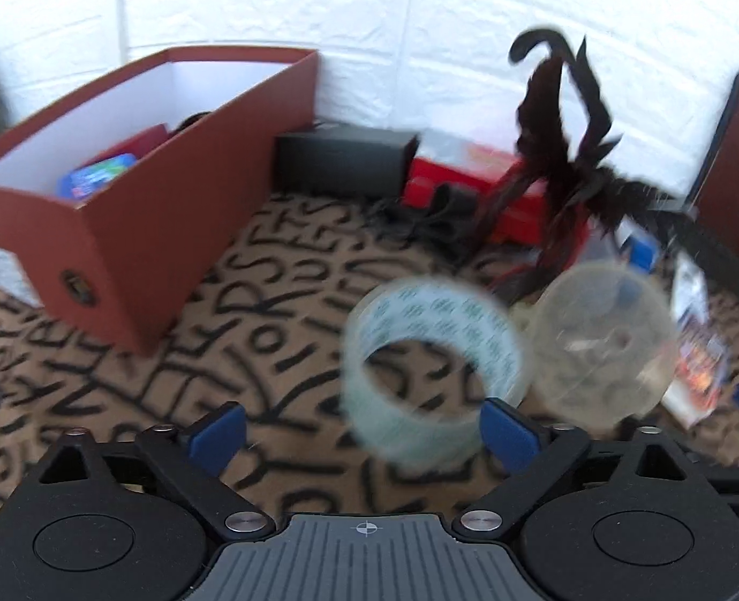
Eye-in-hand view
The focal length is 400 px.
The brown shoebox at (134, 203): more than 8 inches from the lens or not? Yes or no? -> no
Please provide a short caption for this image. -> Gripper facing a roll of tape on a letter-patterned surface
What depth does the camera see the spot at (605, 342) at in inches? -> 7.8 inches
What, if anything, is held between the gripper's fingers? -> Nothing appears to be held.
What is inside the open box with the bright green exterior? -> The open box is reddish-brown outside, not green; it holds a few items, including a blue one.
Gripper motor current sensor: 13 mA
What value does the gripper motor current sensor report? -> 13 mA
